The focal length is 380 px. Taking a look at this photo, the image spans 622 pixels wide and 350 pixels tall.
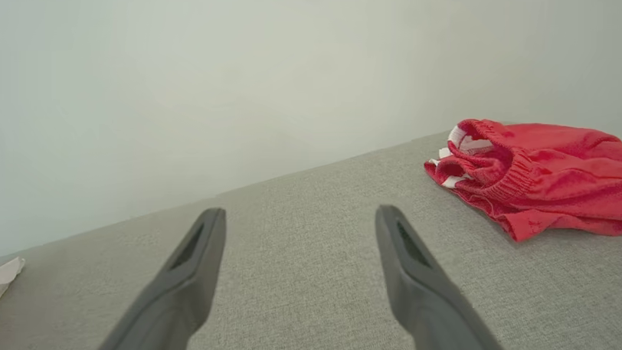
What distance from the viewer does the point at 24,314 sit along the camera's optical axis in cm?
31.9

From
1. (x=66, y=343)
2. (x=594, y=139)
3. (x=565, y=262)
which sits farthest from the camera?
(x=594, y=139)

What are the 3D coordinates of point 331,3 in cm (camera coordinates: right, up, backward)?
(3.1, 26.0, -59.0)

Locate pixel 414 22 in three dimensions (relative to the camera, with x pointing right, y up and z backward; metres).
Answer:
(0.165, 0.241, -0.611)

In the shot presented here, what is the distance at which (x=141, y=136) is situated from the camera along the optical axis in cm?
62.4

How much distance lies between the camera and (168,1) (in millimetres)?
566

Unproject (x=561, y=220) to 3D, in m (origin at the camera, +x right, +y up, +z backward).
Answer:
(0.174, -0.031, -0.252)

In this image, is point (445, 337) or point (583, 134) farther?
point (583, 134)

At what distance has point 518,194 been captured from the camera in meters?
0.261

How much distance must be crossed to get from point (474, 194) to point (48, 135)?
2.098ft

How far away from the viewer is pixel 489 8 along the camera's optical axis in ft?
2.017

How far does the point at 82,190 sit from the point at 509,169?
65.2 cm

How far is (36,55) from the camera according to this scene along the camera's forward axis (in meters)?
0.568

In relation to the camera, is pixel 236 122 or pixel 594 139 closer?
pixel 594 139

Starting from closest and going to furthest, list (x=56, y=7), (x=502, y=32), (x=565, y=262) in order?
(x=565, y=262)
(x=56, y=7)
(x=502, y=32)

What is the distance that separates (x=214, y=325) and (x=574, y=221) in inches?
10.30

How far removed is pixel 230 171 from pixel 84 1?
12.74 inches

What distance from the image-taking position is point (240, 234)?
1.186 feet

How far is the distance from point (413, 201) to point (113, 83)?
1.641 feet

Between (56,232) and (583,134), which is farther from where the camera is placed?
(56,232)

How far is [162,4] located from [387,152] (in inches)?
15.47

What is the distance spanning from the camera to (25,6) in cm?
54.7

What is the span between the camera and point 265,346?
232mm
